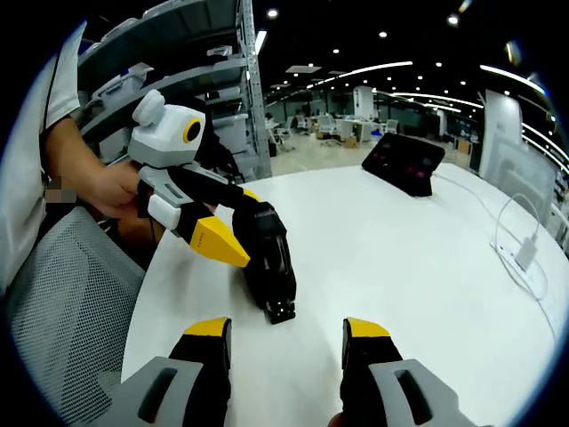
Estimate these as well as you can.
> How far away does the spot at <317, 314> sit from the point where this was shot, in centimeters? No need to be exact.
approx. 17 cm
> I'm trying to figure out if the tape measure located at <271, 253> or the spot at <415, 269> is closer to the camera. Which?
the tape measure located at <271, 253>
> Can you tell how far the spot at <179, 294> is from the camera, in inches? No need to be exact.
approx. 8 in
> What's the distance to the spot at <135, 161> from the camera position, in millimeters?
approx. 139 mm
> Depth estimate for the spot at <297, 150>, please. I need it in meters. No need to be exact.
approx. 3.61 m
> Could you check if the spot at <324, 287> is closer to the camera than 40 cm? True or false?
true
